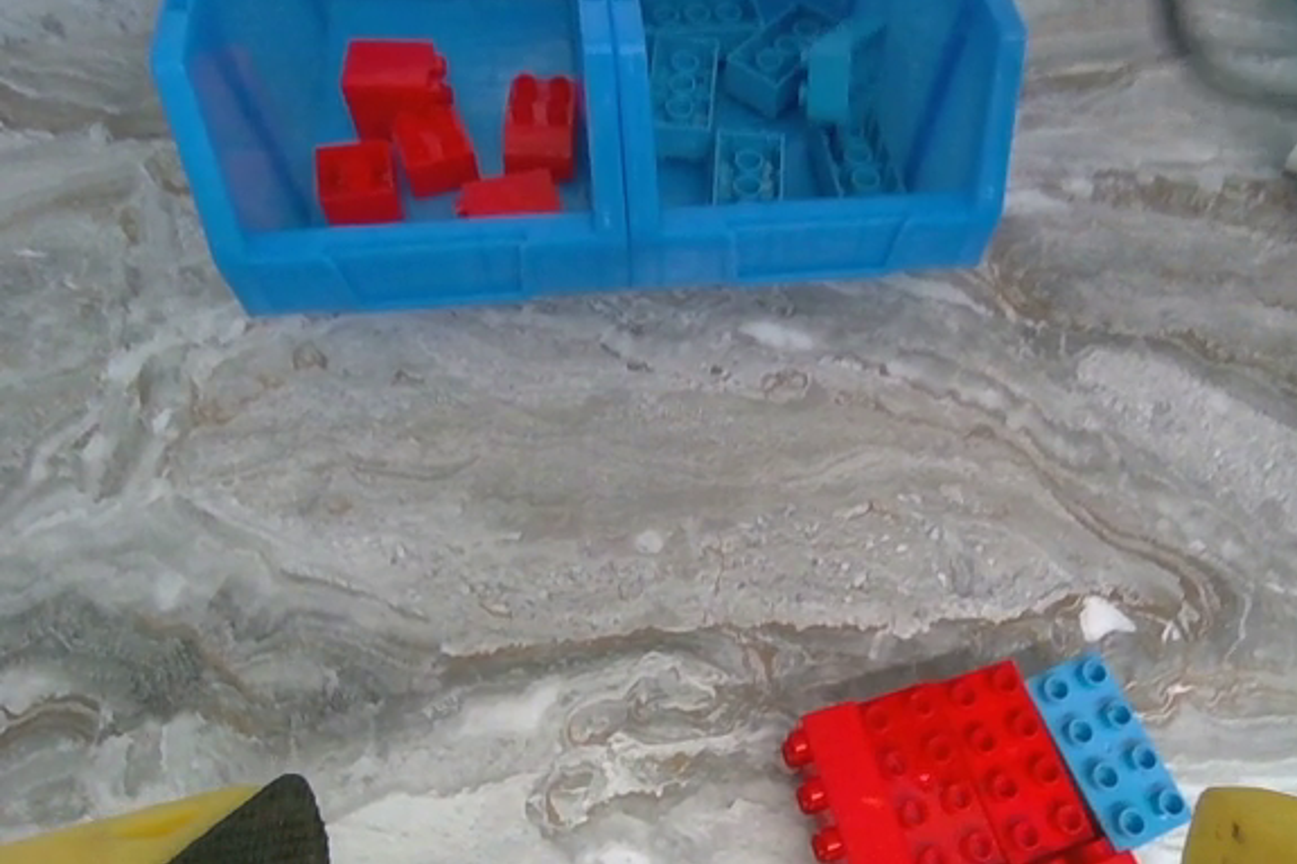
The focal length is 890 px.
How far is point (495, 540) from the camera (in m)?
0.342
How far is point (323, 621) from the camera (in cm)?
32.3
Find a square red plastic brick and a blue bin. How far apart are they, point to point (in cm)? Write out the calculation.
Square red plastic brick: at (438, 159), depth ≈ 39.5 cm
Blue bin: at (253, 34), depth ≈ 35.0 cm
Offset across the image ≈ 6.8 cm
Depth offset = 39.5 - 35.0 = 4.5 cm
Distance = √(offset across the image² + depth offset²) = √(6.8² + 4.5²) = 8.2 cm
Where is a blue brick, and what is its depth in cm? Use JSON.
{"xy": [1124, 783], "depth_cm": 29.8}
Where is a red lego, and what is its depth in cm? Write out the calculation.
Pixel: (537, 136)
Edges: (506, 126), (574, 130)
Span in pixels = √((574 - 506)² + (130 - 126)²) = 68 px
True span ≈ 3.1 cm
Depth = focal length · true span / span in pixels = 890 · 3.1 / 68 = 40.6 cm
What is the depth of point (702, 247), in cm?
35.1
